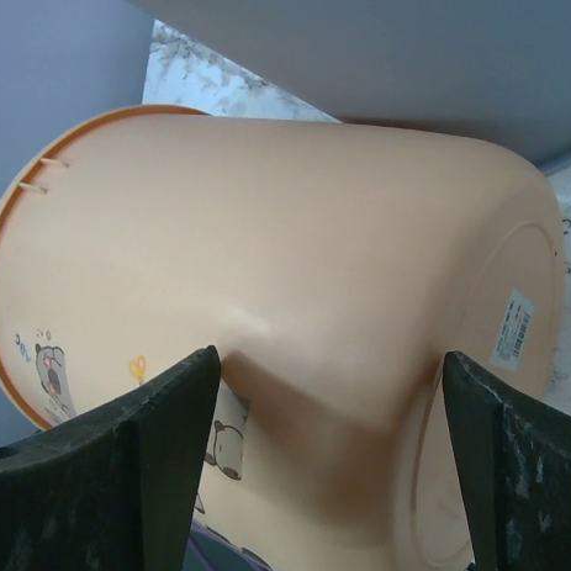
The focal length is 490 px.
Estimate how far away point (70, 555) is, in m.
0.071
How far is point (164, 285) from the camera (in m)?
0.169
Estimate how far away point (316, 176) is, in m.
0.162
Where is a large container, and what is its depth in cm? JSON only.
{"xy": [337, 253], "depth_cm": 14.3}
